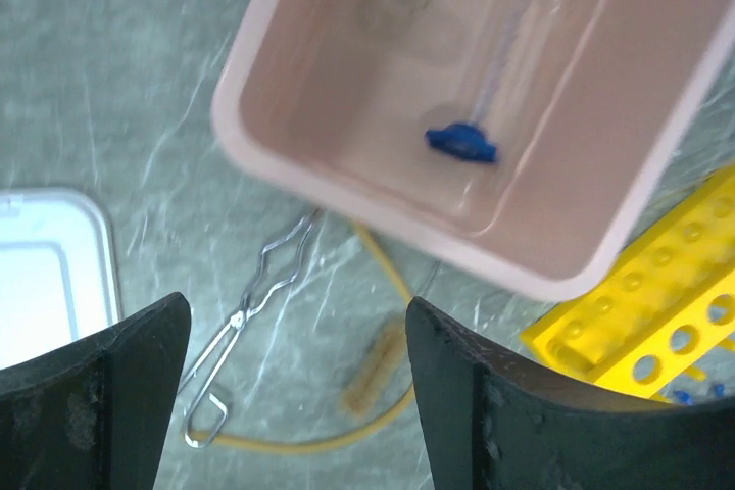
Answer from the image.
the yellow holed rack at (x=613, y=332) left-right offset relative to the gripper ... 26.1cm to the right
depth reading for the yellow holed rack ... 37.5cm
